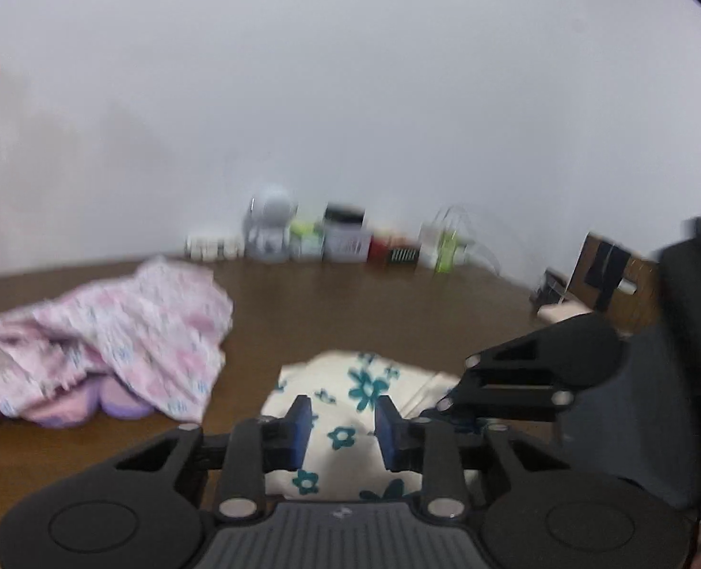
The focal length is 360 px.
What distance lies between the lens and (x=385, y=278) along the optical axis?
652mm

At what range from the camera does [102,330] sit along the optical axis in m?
0.235

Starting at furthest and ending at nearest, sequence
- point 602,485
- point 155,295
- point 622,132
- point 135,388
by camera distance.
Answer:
point 622,132 → point 155,295 → point 135,388 → point 602,485

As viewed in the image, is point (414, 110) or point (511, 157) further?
point (511, 157)

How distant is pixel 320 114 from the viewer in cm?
65.2

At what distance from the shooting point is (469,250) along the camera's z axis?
890 mm

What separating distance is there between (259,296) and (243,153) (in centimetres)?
29.9

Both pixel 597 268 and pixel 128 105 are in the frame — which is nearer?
pixel 128 105

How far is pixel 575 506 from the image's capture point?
49 millimetres

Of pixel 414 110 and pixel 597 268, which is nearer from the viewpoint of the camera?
pixel 414 110

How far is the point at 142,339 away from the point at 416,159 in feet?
2.400

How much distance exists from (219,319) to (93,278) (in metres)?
0.290

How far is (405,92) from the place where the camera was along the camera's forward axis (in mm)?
722

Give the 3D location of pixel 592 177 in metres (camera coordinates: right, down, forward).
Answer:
(0.934, -0.440, 1.103)

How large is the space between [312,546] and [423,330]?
441 mm

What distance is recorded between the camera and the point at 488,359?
0.177 metres

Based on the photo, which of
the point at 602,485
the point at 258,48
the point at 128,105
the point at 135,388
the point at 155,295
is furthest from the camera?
the point at 258,48

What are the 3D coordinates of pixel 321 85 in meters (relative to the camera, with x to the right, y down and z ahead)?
(-0.055, -0.399, 0.627)

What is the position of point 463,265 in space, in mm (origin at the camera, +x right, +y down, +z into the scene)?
(274, -49, 837)

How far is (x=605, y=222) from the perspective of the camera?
3.605 ft

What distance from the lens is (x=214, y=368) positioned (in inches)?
11.55

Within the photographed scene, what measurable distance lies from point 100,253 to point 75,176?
152 mm

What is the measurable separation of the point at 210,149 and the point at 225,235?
169 mm
